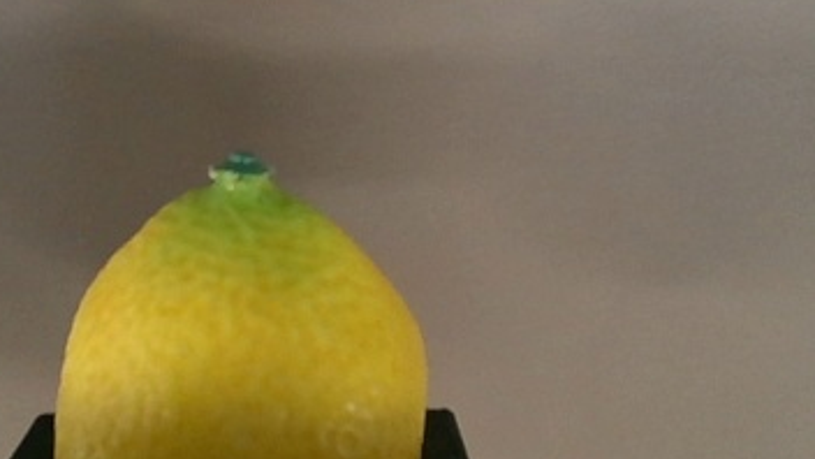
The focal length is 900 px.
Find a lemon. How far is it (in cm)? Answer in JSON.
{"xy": [244, 388], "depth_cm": 12.6}
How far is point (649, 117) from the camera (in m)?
0.244
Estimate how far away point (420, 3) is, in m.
0.236
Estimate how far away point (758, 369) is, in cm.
28.0
